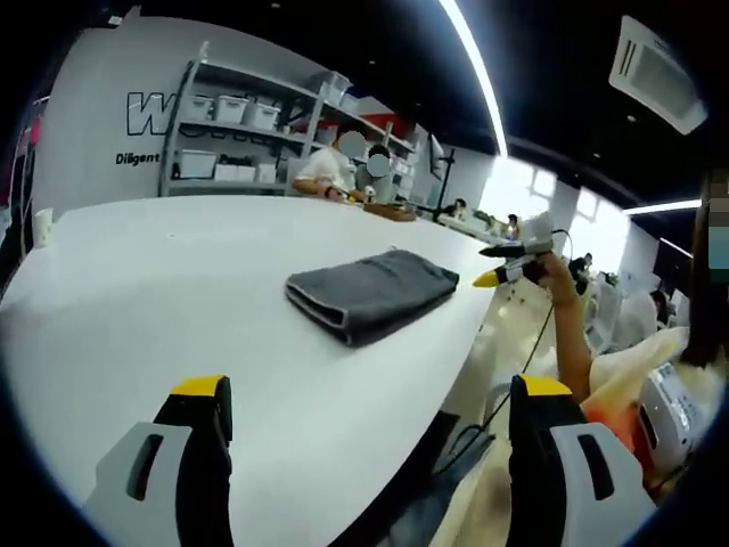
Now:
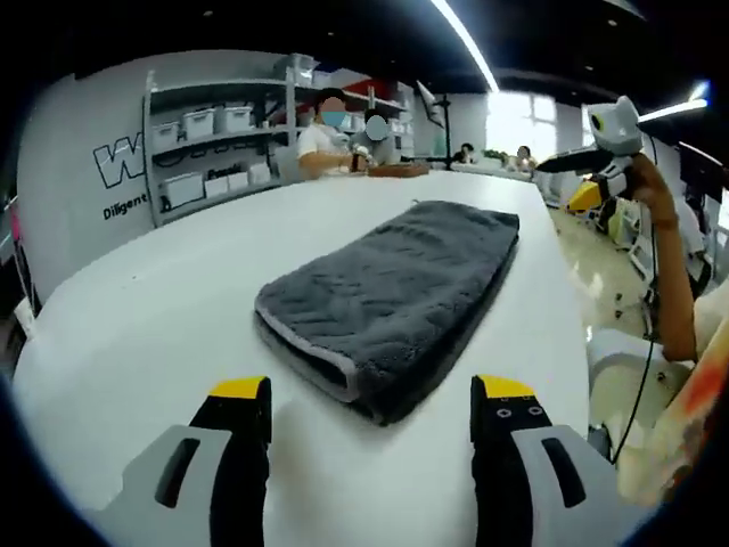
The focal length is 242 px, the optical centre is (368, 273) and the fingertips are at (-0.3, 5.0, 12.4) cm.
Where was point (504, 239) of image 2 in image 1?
[440, 287]
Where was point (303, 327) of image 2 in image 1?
[322, 297]
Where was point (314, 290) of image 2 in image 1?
[329, 283]
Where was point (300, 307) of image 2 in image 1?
[315, 288]
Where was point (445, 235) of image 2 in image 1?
[404, 275]
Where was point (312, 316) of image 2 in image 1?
[323, 294]
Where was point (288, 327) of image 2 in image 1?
[315, 296]
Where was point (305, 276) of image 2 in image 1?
[319, 276]
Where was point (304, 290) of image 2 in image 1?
[318, 282]
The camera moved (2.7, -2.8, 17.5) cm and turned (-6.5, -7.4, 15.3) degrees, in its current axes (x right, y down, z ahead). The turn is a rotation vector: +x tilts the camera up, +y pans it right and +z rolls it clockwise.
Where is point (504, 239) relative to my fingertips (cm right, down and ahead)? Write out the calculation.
In image 1: (440, 287)
Lens distortion: too large to triangulate
Estimated depth ~ 27.3 cm
Right of the camera ~ 17.4 cm
Down from the camera ~ -4.3 cm
Offset = (right, down, depth) - fingertips = (17.4, -4.3, 27.3) - (-0.3, 5.0, 12.4) = (17.7, -9.3, 14.9) cm
Would closing now pinch that exact spot? no
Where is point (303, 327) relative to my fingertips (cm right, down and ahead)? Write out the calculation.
In image 1: (322, 297)
Lens distortion: small
Corrected for the turn = (322, 297) rotated by (6.5, 7.4, -15.3) degrees = (358, 277)
Shift in x = 358 - 303 = 55 px
Pixels from centre = 358 - 368 = -10 px
Depth = (focal length * move right - pixels from centre * move ahead) / shift = (242 * 2.7 - (-10) * 17.5) / 55 = (653.4 - (-175)) / 55 = 828.4 / 55 = 15.1 cm
Right of the camera ~ -4.2 cm
Down from the camera ~ 3.5 cm
Offset = (right, down, depth) - fingertips = (-4.2, 3.5, 15.1) - (-0.3, 5.0, 12.4) = (-3.9, -1.5, 2.7) cm
Would closing now pinch that exact spot? no
